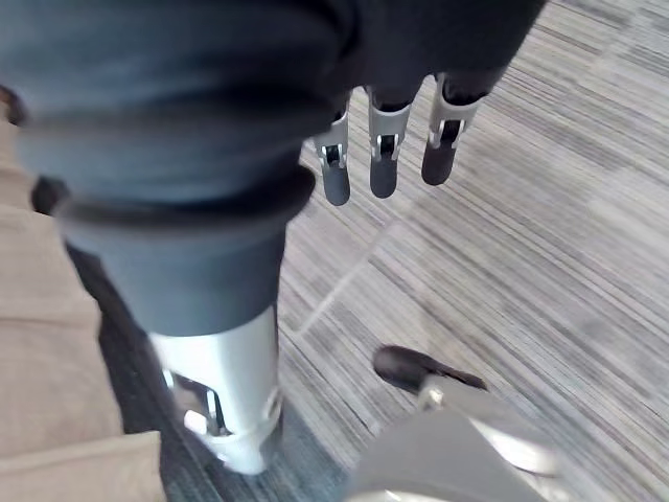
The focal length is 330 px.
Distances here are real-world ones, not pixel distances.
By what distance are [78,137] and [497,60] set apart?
11.6 cm

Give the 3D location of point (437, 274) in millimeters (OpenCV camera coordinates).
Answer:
(217, 14, 602)

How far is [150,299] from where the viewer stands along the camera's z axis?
11.0cm

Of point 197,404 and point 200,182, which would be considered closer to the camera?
point 200,182

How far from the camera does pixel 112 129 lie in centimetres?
7.5

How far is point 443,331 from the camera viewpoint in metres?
0.573

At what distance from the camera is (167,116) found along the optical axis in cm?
6.9

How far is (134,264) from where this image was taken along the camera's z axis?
0.099 metres

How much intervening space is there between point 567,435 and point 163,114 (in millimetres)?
645

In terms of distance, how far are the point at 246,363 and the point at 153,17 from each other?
0.362 ft

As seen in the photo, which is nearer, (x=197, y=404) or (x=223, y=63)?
(x=223, y=63)

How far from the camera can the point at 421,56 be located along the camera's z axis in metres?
0.094

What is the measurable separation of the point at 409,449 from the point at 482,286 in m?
0.466

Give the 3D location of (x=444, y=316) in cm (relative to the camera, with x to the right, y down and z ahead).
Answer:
(22.1, 8.7, 57.9)

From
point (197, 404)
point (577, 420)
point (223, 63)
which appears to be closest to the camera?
point (223, 63)

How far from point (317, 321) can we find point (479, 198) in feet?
1.263

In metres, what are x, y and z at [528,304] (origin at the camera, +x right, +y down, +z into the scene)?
(0.350, 0.063, 0.552)

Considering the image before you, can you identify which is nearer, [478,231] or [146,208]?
[146,208]

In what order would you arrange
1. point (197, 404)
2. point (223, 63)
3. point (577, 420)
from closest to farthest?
point (223, 63) → point (197, 404) → point (577, 420)

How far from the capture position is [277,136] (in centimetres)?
8.3

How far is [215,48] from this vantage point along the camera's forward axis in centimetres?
6.8

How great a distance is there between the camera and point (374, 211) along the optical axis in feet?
2.195

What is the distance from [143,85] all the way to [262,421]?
14.0cm
